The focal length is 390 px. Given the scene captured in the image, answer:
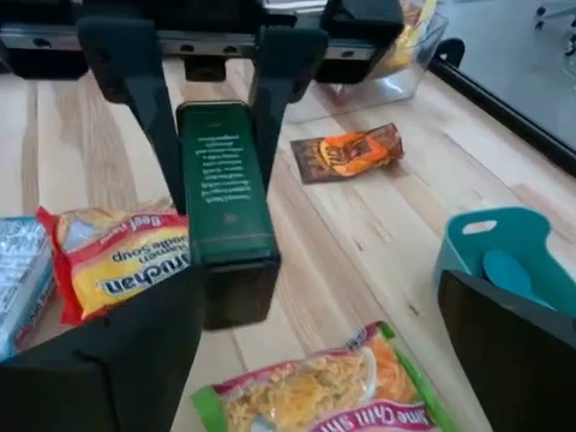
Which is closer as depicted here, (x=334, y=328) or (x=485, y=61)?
(x=334, y=328)

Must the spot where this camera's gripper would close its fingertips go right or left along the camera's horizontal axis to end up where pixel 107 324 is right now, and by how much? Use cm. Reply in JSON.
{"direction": "left", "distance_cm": 4.4}

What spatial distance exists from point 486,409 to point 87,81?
0.610 m

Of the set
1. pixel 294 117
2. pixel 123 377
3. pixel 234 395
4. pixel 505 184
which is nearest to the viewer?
pixel 123 377

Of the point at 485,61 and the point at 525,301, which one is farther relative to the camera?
the point at 485,61

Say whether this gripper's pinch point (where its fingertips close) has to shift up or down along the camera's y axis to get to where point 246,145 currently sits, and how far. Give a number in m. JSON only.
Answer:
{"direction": "up", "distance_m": 0.047}

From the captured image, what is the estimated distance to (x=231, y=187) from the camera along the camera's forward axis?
0.144 metres

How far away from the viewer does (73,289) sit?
0.260 meters

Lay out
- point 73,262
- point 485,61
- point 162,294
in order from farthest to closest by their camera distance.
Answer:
point 485,61 > point 73,262 > point 162,294

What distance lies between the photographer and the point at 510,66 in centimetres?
293.3

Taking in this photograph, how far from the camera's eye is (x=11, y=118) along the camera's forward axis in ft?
1.549

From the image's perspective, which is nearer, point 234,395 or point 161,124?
point 161,124

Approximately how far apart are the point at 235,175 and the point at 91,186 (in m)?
0.315

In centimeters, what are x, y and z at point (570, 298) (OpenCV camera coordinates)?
(22.9, 6.7, 31.2)

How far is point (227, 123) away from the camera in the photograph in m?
0.163

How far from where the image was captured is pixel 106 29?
147 mm

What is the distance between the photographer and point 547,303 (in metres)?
0.328

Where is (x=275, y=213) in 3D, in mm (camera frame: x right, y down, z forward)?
(-13, -3, 395)

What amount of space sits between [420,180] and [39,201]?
404mm

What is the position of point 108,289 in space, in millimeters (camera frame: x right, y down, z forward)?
(-121, 50, 262)

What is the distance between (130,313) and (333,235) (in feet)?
1.029

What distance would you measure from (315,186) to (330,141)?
83mm

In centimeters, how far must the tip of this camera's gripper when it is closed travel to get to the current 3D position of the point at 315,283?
23.5

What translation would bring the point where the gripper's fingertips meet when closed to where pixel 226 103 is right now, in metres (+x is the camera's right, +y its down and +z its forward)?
(-0.038, -0.068, 0.061)

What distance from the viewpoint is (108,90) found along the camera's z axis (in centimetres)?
18.0

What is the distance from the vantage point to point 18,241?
0.308 m

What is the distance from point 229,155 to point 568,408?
0.126 meters
